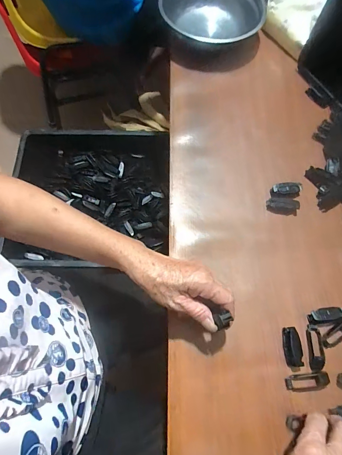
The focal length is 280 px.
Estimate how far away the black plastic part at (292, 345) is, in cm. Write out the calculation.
Edges: (288, 327), (296, 368)
Actual size ≈ 5.6 cm
Apparent size = √((296 − 288)² + (368 − 327)²) = 42 px
Depth = focal length × actual size ÷ apparent size = 280 × 5.6 ÷ 42 = 37.3 cm
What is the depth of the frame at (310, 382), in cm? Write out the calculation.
Edges: (285, 384), (329, 379)
Actual size ≈ 5.7 cm
Apparent size = √((329 − 285)² + (384 − 379)²) = 44 px
Depth = focal length × actual size ÷ apparent size = 280 × 5.7 ÷ 44 = 36.3 cm
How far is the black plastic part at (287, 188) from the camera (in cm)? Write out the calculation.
Edges: (270, 189), (301, 189)
Actual size ≈ 5.1 cm
Apparent size = 301 − 270 = 31 px
Depth = focal length × actual size ÷ apparent size = 280 × 5.1 ÷ 31 = 46.1 cm
